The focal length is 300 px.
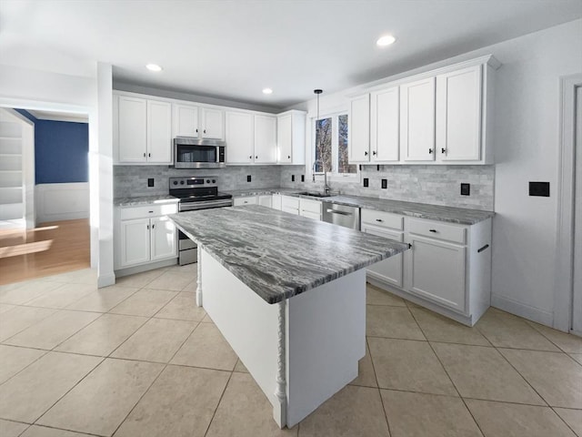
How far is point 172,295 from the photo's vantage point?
127 inches

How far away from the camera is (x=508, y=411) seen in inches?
65.4

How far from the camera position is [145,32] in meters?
2.58

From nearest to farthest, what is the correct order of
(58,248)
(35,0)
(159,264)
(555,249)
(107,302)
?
(35,0) < (555,249) < (107,302) < (159,264) < (58,248)

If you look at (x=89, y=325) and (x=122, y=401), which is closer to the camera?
(x=122, y=401)

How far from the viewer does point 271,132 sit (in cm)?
527

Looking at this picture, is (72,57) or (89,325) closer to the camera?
(89,325)

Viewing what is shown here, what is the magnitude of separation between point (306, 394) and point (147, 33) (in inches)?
119

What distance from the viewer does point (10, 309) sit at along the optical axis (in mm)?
2893

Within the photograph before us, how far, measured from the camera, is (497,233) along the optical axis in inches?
111

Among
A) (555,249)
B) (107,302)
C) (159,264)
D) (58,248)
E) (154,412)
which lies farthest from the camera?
(58,248)

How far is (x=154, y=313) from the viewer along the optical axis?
9.26 feet

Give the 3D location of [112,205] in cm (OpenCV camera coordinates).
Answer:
(-205, -15, 346)

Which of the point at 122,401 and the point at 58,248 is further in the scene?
the point at 58,248

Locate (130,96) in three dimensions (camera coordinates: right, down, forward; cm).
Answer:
(-202, -154, 380)

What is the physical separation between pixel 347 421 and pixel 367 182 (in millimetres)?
3043

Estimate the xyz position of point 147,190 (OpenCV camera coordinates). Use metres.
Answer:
(-2.06, -0.40, 4.35)

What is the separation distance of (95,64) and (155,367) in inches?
127

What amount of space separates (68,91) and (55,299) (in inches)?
95.7

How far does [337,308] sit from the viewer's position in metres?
1.69

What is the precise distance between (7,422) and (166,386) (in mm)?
773

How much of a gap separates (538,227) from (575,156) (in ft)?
2.00

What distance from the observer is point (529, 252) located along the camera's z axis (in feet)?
8.68
